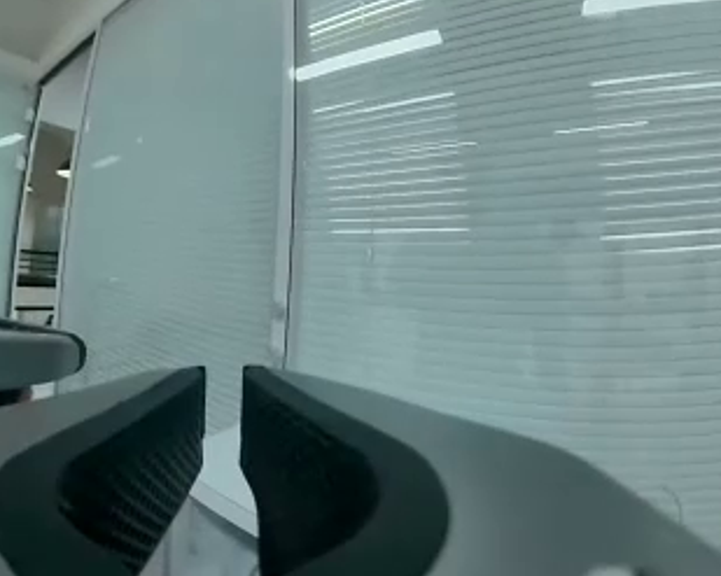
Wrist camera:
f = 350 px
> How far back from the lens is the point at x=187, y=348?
92.6 centimetres
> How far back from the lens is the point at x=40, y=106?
156.7 centimetres
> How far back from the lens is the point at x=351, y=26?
72.2 centimetres
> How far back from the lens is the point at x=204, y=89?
88.7 centimetres
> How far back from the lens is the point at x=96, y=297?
111.1 centimetres
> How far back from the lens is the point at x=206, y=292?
88.8 centimetres
